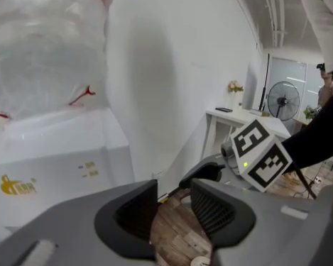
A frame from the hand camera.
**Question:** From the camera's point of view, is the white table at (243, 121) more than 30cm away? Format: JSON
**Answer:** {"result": true}

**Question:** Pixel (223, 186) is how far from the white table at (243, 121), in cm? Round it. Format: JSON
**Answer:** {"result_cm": 70}

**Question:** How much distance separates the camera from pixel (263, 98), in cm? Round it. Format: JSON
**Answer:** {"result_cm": 123}

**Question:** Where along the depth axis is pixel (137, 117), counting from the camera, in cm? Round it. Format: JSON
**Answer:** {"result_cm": 44}

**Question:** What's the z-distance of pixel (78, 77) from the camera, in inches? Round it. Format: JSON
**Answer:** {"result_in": 5}

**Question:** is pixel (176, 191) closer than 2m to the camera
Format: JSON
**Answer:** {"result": true}

